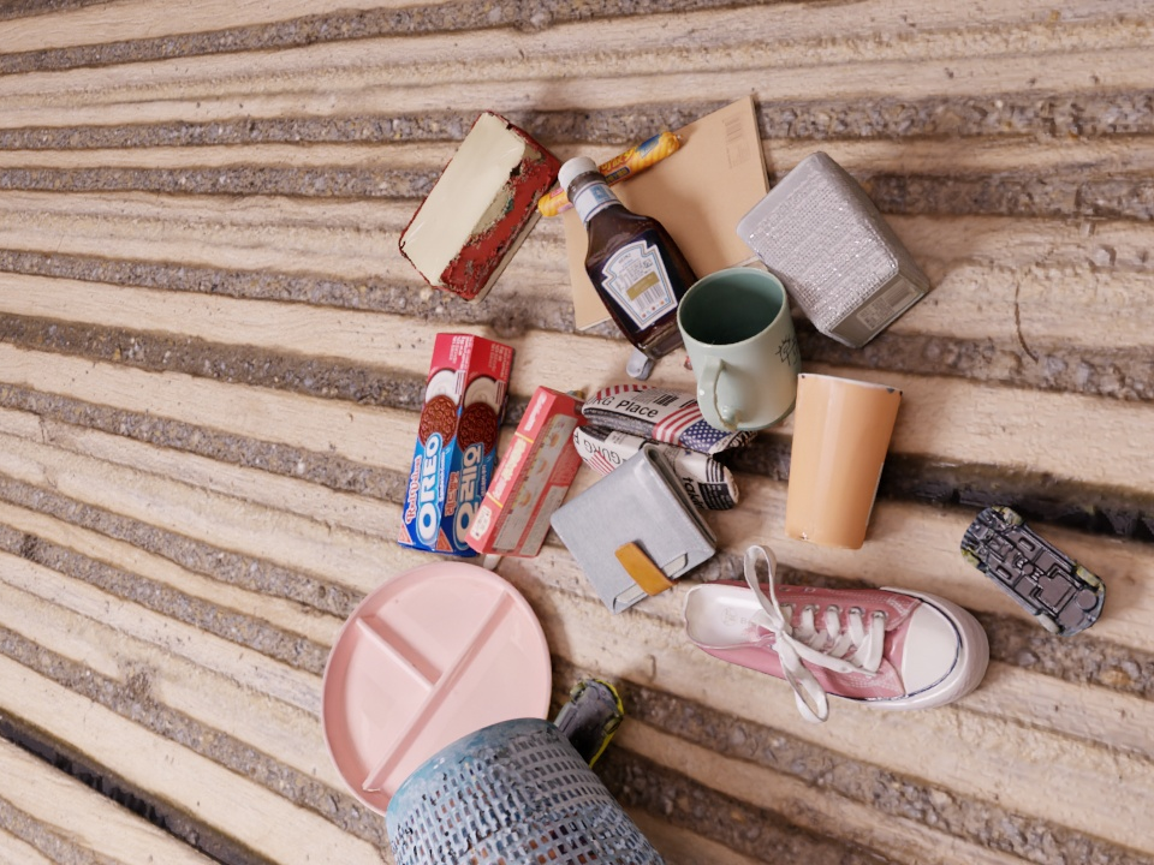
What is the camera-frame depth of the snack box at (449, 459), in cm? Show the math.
Edges: (476, 335), (436, 554)
True span parallel to the image plane ≈ 20.9 cm
Apparent span = √((476 − 436)² + (554 − 335)²) = 223 px
Focal length ≈ 1100 px
Distance from the camera = focal length × true span / apparent span = 1100 × 20.9 / 223 = 103.1 cm
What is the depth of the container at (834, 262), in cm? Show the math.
Edges: (780, 181), (896, 320)
True span parallel to the image plane ≈ 13.8 cm
Apparent span = √((896 − 780)² + (320 − 181)²) = 181 px
Distance from the camera = focal length × true span / apparent span = 1100 × 13.8 / 181 = 83.9 cm
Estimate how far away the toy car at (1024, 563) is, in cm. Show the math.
Edges: (971, 522), (1096, 621)
True span parallel to the image plane ≈ 10.8 cm
Apparent span = √((1096 − 971)² + (621 − 522)²) = 159 px
Distance from the camera = focal length × true span / apparent span = 1100 × 10.8 / 159 = 74.7 cm
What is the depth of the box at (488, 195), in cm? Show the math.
Edges: (529, 134), (429, 285)
True span parallel to the image plane ≈ 17.3 cm
Apparent span = √((529 − 429)² + (285 − 134)²) = 181 px
Distance from the camera = focal length × true span / apparent span = 1100 × 17.3 / 181 = 105.1 cm
